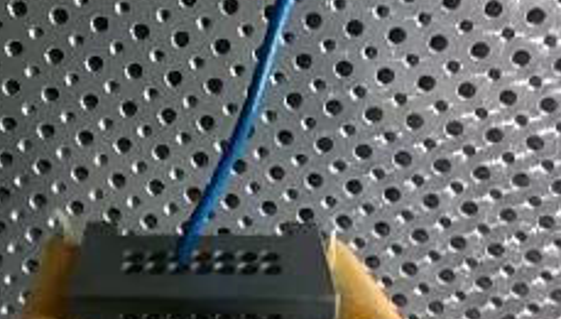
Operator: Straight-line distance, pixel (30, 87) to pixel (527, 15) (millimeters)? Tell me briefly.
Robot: About 241 millimetres.
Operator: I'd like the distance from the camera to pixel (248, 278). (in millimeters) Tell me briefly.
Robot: About 114 millimetres.
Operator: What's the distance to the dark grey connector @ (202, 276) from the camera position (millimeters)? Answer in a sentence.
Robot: It's about 114 millimetres away.
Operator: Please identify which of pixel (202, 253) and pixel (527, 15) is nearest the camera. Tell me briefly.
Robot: Should be pixel (202, 253).
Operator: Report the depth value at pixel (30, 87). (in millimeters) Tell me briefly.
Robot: Approximately 356 millimetres.
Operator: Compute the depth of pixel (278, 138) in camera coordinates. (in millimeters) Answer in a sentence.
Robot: The camera is 379 millimetres from pixel (278, 138).
